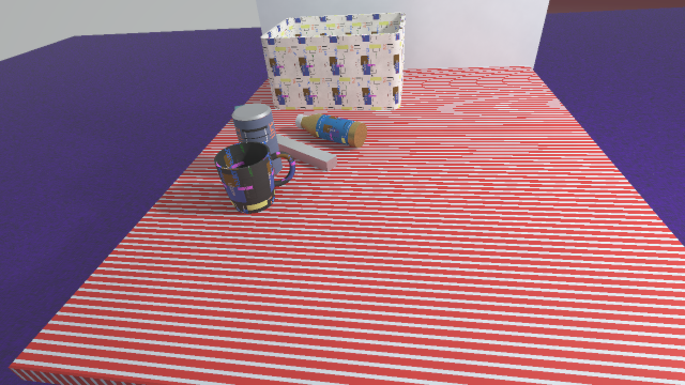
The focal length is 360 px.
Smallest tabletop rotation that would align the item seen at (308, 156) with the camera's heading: 47 degrees
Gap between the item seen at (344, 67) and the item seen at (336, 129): 105 millimeters
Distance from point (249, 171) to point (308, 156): 171 millimeters
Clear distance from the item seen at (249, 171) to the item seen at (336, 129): 149 millimeters
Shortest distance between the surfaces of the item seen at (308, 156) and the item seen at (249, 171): 70 millimeters
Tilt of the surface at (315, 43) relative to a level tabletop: 90 degrees
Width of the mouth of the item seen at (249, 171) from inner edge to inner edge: 79 millimeters
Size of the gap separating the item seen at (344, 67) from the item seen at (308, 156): 159 millimeters
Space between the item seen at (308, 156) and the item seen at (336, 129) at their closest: 44 millimeters
